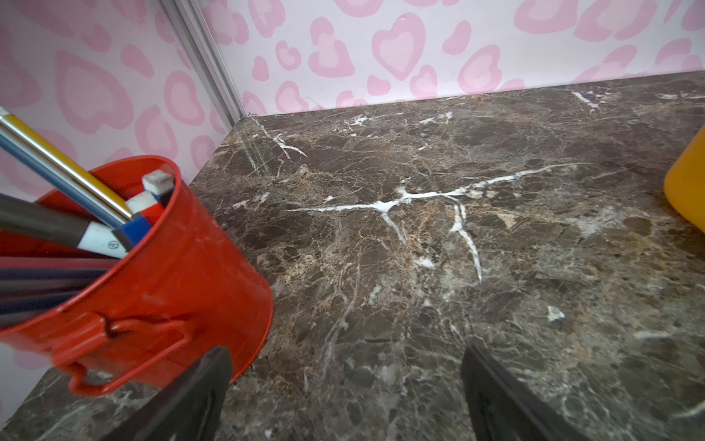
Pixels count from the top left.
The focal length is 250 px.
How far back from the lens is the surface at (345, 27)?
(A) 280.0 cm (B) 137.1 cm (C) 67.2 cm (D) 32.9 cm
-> D
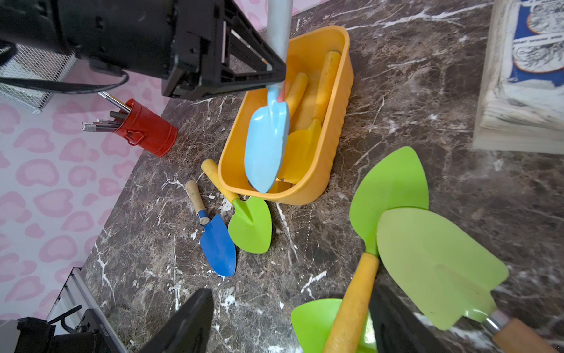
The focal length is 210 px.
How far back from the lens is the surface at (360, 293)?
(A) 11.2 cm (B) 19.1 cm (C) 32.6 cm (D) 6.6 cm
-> B
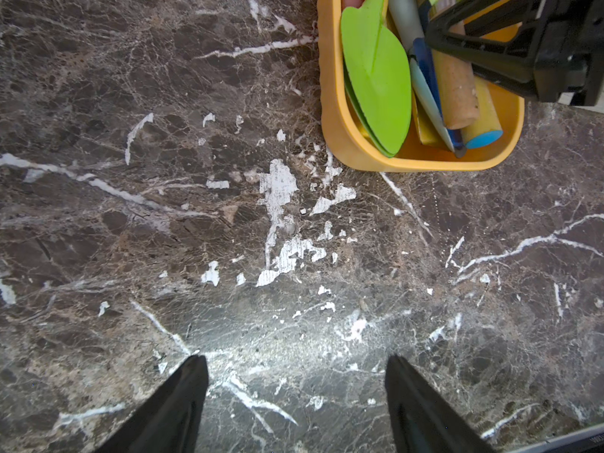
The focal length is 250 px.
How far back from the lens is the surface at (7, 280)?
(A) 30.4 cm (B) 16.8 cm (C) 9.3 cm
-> B
